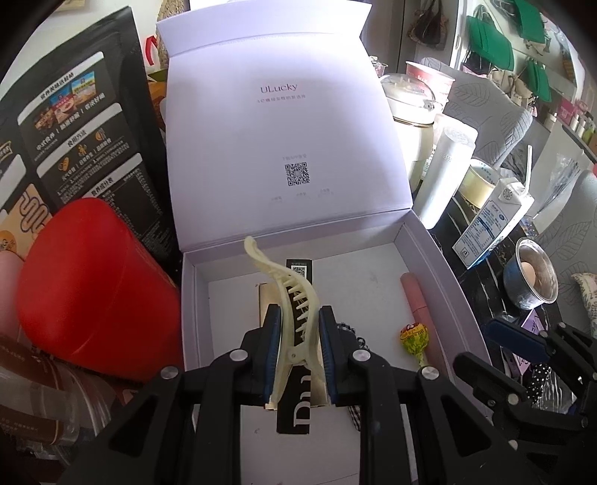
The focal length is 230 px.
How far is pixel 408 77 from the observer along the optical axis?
191 millimetres

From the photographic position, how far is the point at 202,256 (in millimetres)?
190

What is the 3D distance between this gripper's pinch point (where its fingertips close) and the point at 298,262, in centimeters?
4.1

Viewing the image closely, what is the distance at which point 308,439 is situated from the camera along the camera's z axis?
0.142 m

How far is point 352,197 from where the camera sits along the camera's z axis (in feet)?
0.642

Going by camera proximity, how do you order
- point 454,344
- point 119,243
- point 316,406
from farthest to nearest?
1. point 454,344
2. point 316,406
3. point 119,243

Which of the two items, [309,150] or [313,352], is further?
[309,150]

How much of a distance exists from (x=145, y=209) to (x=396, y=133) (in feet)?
0.819

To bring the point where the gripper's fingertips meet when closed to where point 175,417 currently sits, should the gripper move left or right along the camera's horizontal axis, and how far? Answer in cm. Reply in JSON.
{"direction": "left", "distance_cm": 3.7}

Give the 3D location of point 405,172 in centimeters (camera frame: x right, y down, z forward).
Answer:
(10.7, -7.9, 20.0)

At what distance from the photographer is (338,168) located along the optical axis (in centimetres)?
19.0

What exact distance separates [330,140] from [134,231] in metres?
0.193

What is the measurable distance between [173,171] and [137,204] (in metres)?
0.043

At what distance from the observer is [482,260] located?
22.6cm

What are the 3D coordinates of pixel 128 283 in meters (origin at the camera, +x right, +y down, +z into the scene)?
(-0.090, 0.017, 0.097)

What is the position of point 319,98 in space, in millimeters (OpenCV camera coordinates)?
(21, -145, 181)

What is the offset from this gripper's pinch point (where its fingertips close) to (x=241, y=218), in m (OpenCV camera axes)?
(-0.046, -0.063, 0.054)

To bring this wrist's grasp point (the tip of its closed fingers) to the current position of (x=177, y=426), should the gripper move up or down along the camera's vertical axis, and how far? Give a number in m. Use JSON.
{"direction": "down", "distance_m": 0.019}

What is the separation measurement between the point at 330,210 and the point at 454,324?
0.154 meters

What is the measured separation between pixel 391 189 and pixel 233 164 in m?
0.146

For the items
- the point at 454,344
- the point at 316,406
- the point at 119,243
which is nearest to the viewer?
the point at 119,243

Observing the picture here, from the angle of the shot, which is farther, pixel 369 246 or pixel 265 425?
pixel 369 246

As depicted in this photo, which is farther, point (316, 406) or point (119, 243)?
point (316, 406)

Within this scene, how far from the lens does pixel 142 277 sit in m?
0.111

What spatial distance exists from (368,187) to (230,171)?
122 mm

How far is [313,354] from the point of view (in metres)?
0.108

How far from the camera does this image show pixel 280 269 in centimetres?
13.3
